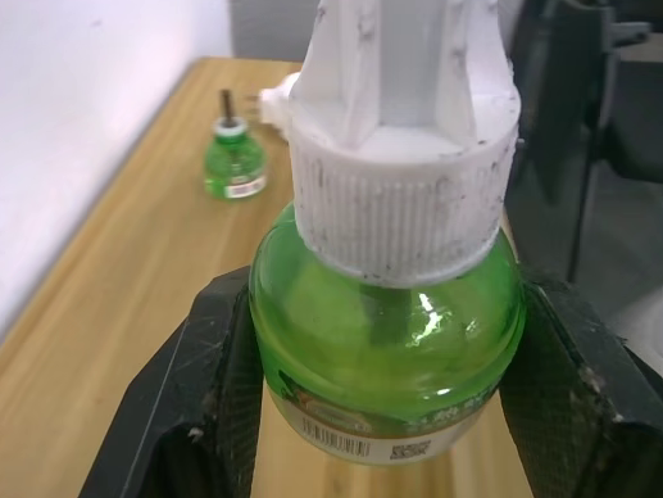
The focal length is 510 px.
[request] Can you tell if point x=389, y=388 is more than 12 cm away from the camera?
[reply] No
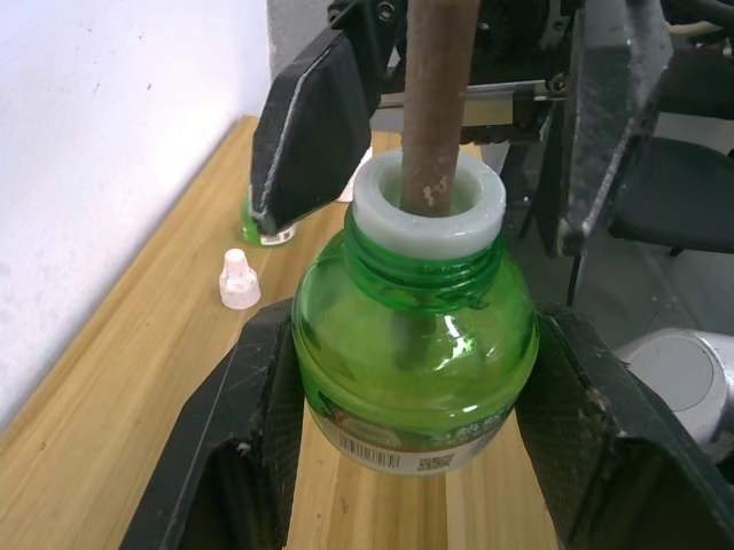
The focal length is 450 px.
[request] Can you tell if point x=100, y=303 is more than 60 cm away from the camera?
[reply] No
